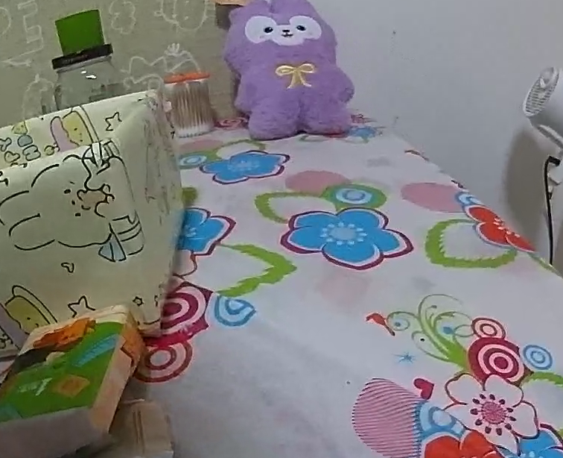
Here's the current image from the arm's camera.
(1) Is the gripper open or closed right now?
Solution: I can't tell, because no gripper is clearly visible in the photo.
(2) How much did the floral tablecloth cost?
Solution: Can't tell from the photo.
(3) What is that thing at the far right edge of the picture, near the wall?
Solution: It looks like a small white fan or similar device with a slotted round front.
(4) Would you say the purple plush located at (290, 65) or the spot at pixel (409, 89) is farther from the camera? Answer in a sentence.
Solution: Between the purple plush located at (290, 65) and the spot at pixel (409, 89), the greater distance from the camera belongs to the spot at pixel (409, 89).
